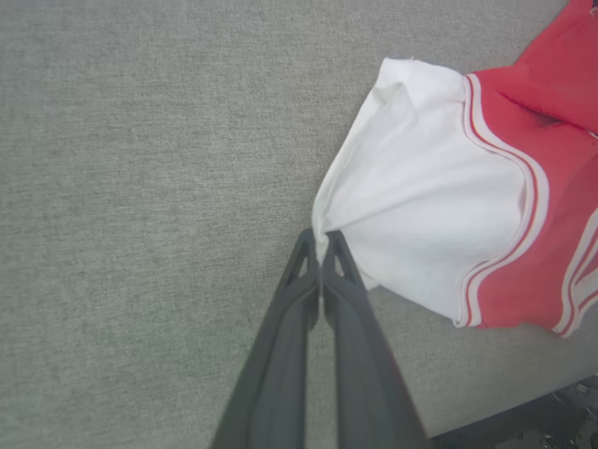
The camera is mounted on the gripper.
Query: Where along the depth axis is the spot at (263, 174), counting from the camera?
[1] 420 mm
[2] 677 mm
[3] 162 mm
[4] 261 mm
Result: [3] 162 mm
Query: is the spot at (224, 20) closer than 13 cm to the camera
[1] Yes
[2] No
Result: [2] No
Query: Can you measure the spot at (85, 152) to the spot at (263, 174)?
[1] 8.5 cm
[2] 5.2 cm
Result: [1] 8.5 cm
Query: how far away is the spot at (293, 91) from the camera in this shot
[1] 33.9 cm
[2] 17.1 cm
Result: [2] 17.1 cm
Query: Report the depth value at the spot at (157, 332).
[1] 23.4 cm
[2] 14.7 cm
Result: [2] 14.7 cm
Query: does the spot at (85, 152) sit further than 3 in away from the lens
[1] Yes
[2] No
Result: [1] Yes
